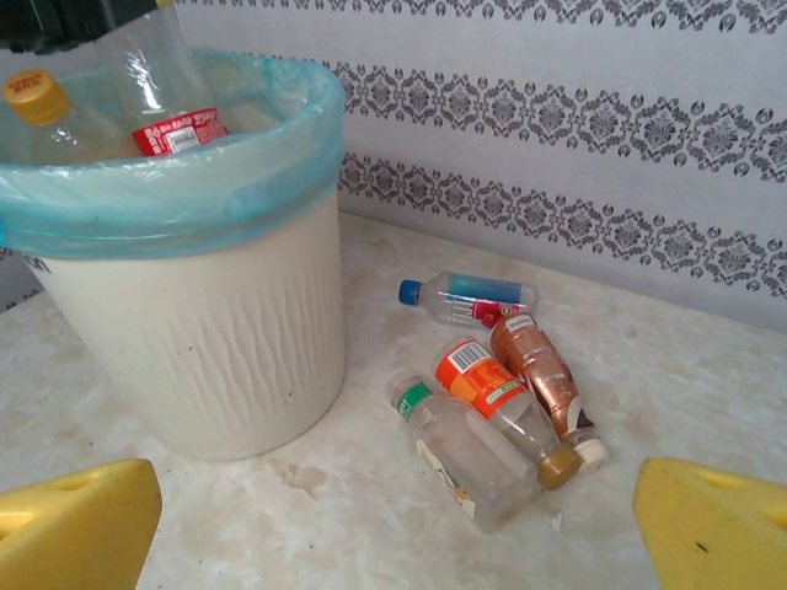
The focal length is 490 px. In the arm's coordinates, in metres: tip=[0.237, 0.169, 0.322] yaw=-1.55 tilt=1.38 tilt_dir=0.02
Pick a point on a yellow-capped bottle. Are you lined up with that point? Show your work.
Yellow-capped bottle: at (33, 101)
Spot straight below the gripper: below the picture
Gap right in the picture ~ -0.209 m
Gap up in the picture ~ 0.244 m
Picture right, in the arm's axes = (cos(yaw), sin(yaw)) = (cos(-1.55), sin(-1.55)) = (0.021, -1.000)
Picture up, in the arm's axes = (-sin(yaw), cos(yaw)) = (1.000, 0.021)
Move = gap right * picture right + gap up * picture up = -0.209 * (0.021, -1.000) + 0.244 * (1.000, 0.021) = (0.240, 0.214) m
New position = tip + move = (0.237, 0.169) + (0.240, 0.214) = (0.477, 0.383) m
Length of the move = sqrt(0.240**2 + 0.214**2) = 0.322 m
Lined up (within 0.02 m)? 0.322 >= 0.02, so no
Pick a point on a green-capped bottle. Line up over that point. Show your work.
Green-capped bottle: at (455, 451)
Spot straight below the gripper: below the picture
Gap right in the picture ~ 0.042 m
Gap up in the picture ~ 0.192 m
Picture right, in the arm's axes = (cos(yaw), sin(yaw)) = (cos(-1.55), sin(-1.55)) = (0.021, -1.000)
Picture up, in the arm's axes = (-sin(yaw), cos(yaw)) = (1.000, 0.021)
Move = gap right * picture right + gap up * picture up = 0.042 * (0.021, -1.000) + 0.192 * (1.000, 0.021) = (0.193, -0.038) m
New position = tip + move = (0.237, 0.169) + (0.193, -0.038) = (0.430, 0.131) m
Length of the move = sqrt(0.193**2 + (-0.038)**2) = 0.197 m
Lined up already (within 0.02 m)? 0.197 >= 0.02, so no
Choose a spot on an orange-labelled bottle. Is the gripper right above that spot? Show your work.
Orange-labelled bottle: at (486, 384)
Spot straight below the gripper: below the picture
Gap right in the picture ~ 0.076 m
Gap up in the picture ~ 0.253 m
Picture right, in the arm's axes = (cos(yaw), sin(yaw)) = (cos(-1.55), sin(-1.55)) = (0.021, -1.000)
Picture up, in the arm's axes = (-sin(yaw), cos(yaw)) = (1.000, 0.021)
Move = gap right * picture right + gap up * picture up = 0.076 * (0.021, -1.000) + 0.253 * (1.000, 0.021) = (0.255, -0.071) m
New position = tip + move = (0.237, 0.169) + (0.255, -0.071) = (0.492, 0.098) m
Length of the move = sqrt(0.255**2 + (-0.071)**2) = 0.265 m
Lined up (within 0.02 m)? 0.265 >= 0.02, so no
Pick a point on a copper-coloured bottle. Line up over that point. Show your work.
Copper-coloured bottle: at (537, 369)
Spot straight below the gripper: below the picture
Gap right in the picture ~ 0.129 m
Gap up in the picture ~ 0.275 m
Picture right, in the arm's axes = (cos(yaw), sin(yaw)) = (cos(-1.55), sin(-1.55)) = (0.021, -1.000)
Picture up, in the arm's axes = (-sin(yaw), cos(yaw)) = (1.000, 0.021)
Move = gap right * picture right + gap up * picture up = 0.129 * (0.021, -1.000) + 0.275 * (1.000, 0.021) = (0.278, -0.123) m
New position = tip + move = (0.237, 0.169) + (0.278, -0.123) = (0.515, 0.046) m
Length of the move = sqrt(0.278**2 + (-0.123)**2) = 0.304 m
Lined up already (within 0.02 m)? 0.304 >= 0.02, so no
